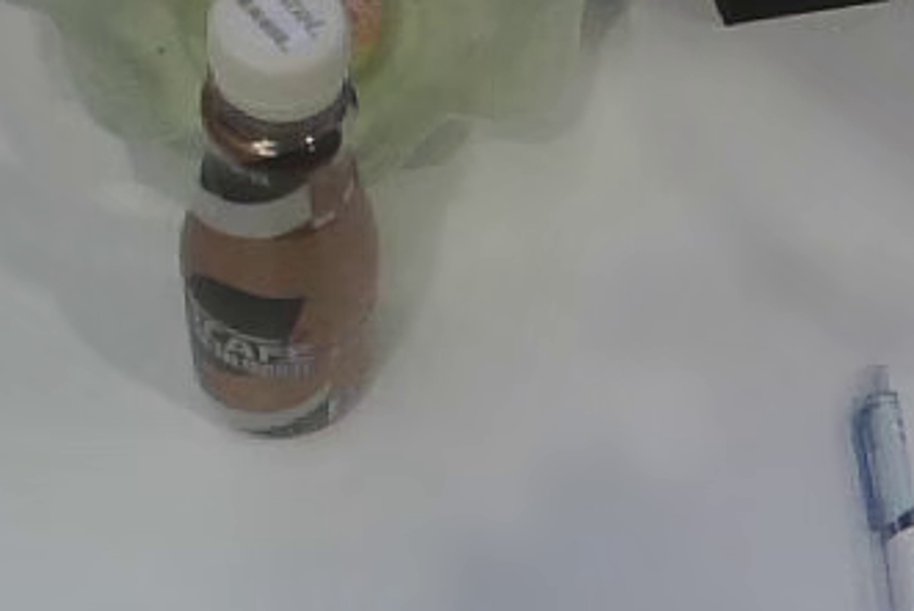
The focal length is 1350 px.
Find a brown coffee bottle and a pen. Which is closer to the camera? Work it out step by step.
Brown coffee bottle: at (277, 230), depth ~ 34.6 cm
Pen: at (890, 499), depth ~ 44.5 cm
Comparison: 34.6 < 44.5
Answer: brown coffee bottle
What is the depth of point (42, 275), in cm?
46.1
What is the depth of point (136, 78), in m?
0.494
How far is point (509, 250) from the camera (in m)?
0.482
